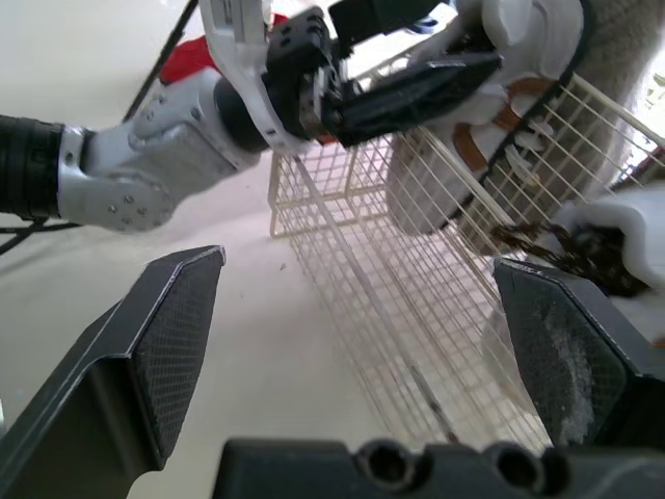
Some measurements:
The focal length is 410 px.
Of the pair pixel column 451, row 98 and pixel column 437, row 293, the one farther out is pixel column 437, row 293.
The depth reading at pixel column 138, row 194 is 23.3 centimeters.
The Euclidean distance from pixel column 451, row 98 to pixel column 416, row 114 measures 1.7 centimeters.
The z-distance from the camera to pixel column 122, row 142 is 22.3 centimeters.
